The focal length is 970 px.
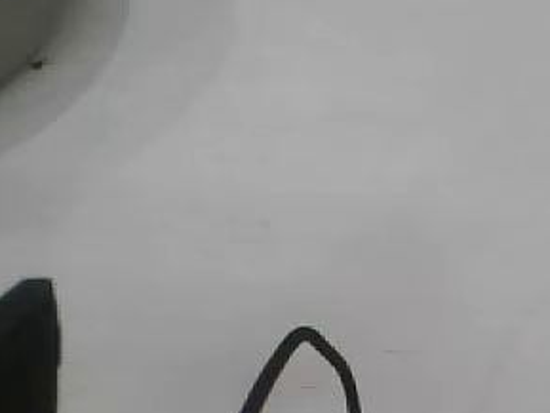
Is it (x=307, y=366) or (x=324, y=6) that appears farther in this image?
(x=324, y=6)

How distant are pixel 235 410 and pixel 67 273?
9.1cm

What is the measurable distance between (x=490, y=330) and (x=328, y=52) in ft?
0.526

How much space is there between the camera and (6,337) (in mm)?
107

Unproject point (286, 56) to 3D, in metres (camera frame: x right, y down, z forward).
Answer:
(0.005, -0.072, 0.463)

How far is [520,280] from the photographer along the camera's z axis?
386 mm

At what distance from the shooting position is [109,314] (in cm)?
39.0

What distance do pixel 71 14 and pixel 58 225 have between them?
0.128 meters

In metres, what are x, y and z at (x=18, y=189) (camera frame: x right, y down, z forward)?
(-0.109, -0.008, 0.428)

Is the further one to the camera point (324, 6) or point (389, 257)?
point (324, 6)

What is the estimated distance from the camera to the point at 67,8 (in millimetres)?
494

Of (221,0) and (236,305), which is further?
(221,0)

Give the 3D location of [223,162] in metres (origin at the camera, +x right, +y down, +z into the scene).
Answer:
(-0.022, -0.019, 0.429)

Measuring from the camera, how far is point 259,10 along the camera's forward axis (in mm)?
483

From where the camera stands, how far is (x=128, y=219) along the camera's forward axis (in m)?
0.415

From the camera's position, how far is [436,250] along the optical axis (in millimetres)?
397

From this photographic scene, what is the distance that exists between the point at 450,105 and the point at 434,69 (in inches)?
0.93

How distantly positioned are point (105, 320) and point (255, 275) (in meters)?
0.060

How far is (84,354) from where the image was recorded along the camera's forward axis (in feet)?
1.250

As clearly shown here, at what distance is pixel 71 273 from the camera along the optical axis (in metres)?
0.402
